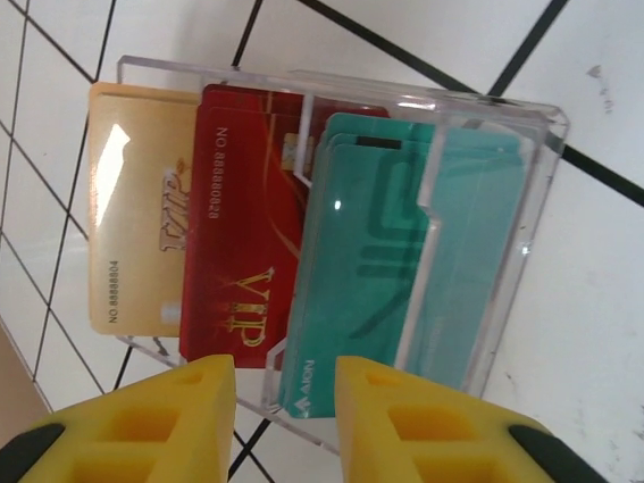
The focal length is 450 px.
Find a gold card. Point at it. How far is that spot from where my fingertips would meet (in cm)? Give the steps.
Where the fingertips would meet: at (285, 376), depth ≈ 9.4 cm
Gold card: at (140, 127), depth ≈ 13.9 cm
Forward = object depth - fingertip depth = 13.9 - 9.4 = 4.5 cm
Right of the fingertips ≈ -4.4 cm
Down from the fingertips ≈ -6.1 cm
Total distance = √(forward² + right² + down²) = √(4.5² + (-4.4)² + (-6.1)²) = 8.8 cm
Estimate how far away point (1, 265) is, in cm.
42.3
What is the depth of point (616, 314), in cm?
12.0
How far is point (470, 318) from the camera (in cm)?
13.4
